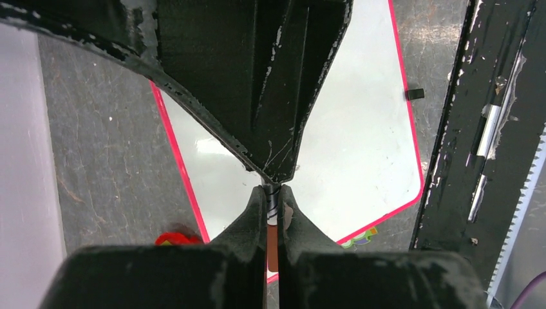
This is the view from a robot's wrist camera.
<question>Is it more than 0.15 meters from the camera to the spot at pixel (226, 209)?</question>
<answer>yes</answer>
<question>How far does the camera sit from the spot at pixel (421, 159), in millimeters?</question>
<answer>About 404 millimeters from the camera.</answer>
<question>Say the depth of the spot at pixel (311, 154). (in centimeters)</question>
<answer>Approximately 30.5 centimeters.</answer>
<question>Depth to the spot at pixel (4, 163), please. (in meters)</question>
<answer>Somewhere near 0.513 meters.</answer>
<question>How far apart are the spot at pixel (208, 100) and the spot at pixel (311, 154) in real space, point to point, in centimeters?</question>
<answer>The distance is about 22.6 centimeters.</answer>
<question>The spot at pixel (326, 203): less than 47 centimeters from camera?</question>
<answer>yes</answer>
